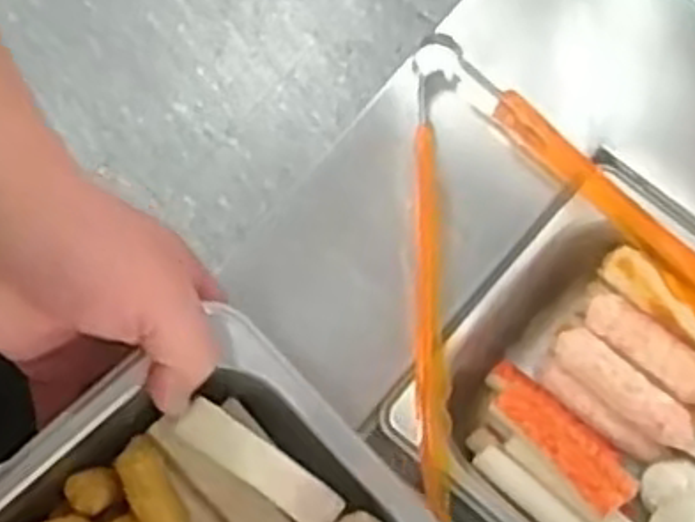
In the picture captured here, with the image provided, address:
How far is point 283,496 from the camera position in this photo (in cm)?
43.4

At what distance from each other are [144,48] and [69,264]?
1.112m

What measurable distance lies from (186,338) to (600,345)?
0.241m

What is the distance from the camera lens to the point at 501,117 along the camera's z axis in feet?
1.825

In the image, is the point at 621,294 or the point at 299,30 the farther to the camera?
the point at 299,30

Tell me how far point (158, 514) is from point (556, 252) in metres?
0.251

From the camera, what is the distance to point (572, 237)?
566mm

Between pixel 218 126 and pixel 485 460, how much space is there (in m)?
0.939

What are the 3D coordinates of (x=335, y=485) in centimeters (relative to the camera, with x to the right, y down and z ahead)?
(-0.5, 9.1, 43.7)

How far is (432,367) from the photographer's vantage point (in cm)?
51.4

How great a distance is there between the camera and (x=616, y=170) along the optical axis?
1.820 ft

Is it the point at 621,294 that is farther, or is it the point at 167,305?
the point at 621,294

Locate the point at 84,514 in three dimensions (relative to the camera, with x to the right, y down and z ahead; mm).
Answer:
(-108, 103, 443)

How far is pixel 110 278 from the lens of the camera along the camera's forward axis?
1.319ft

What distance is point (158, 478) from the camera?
0.443 meters

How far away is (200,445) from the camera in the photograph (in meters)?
0.436

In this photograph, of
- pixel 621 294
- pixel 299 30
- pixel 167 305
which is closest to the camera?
pixel 167 305

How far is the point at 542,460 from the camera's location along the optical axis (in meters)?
0.556

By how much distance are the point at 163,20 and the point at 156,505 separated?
3.702ft

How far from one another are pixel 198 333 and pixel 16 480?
0.293ft

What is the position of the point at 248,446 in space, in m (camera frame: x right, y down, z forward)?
(-0.040, 0.075, 0.439)

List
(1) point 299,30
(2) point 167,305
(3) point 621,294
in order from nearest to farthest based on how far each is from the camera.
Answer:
(2) point 167,305 → (3) point 621,294 → (1) point 299,30
